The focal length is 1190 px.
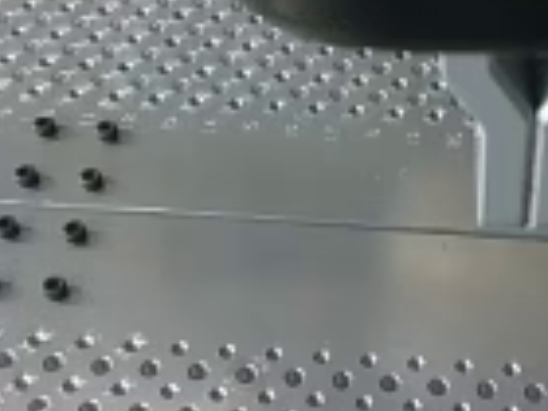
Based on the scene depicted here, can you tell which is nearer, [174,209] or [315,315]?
[315,315]

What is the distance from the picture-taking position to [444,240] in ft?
1.754

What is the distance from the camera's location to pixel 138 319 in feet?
1.722

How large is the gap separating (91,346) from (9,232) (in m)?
0.073

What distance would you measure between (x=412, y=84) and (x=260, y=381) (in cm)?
18.0

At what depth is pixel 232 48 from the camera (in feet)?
2.032

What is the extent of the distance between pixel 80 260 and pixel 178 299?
0.164 ft

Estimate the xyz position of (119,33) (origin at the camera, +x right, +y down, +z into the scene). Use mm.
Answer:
(-80, -90, 634)

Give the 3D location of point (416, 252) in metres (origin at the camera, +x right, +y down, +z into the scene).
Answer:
(0.064, 0.021, 0.533)

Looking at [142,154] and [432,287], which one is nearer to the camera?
[432,287]

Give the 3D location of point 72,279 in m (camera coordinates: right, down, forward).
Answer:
(-0.087, 0.032, 0.541)

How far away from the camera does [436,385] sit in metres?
0.494

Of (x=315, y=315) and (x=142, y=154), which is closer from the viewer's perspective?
(x=315, y=315)

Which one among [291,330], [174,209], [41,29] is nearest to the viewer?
[291,330]

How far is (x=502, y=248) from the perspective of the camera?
52.9cm

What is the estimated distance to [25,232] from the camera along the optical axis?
1.832ft

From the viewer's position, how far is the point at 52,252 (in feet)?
1.808

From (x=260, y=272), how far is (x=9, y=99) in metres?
0.166

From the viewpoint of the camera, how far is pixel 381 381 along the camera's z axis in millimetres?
496

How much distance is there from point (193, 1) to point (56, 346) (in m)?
0.213

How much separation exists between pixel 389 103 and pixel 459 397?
0.542ft

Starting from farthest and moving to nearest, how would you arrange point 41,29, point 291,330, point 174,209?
point 41,29, point 174,209, point 291,330

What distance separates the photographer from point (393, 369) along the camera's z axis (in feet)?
1.633
